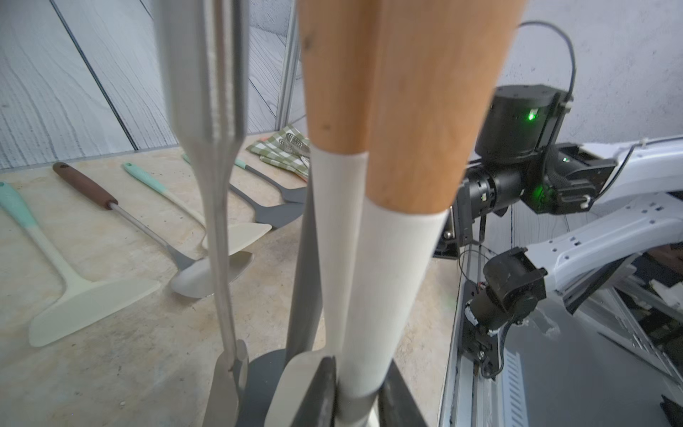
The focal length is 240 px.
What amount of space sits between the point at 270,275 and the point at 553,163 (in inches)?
15.42

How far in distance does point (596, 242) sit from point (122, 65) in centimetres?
83.5

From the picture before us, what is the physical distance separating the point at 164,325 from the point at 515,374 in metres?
0.535

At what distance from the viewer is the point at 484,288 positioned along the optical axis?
45.5 centimetres

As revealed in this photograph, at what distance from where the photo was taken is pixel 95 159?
1.397 feet

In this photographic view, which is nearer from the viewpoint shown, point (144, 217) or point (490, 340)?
point (144, 217)

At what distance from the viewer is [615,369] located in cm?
51.7

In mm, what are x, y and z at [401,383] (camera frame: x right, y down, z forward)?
(16, 45, 73)

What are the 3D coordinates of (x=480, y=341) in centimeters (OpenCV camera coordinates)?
(22.8, 18.9, 41.8)

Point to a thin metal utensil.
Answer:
(217, 185)

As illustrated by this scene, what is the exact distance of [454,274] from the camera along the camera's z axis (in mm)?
564

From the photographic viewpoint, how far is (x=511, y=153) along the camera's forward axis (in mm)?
247

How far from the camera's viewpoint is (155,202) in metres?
0.403

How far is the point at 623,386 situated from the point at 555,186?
21.26 inches

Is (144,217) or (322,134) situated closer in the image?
(322,134)

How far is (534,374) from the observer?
1.402ft

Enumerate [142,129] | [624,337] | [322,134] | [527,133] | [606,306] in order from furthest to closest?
1. [606,306]
2. [624,337]
3. [142,129]
4. [527,133]
5. [322,134]

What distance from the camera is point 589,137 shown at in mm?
528
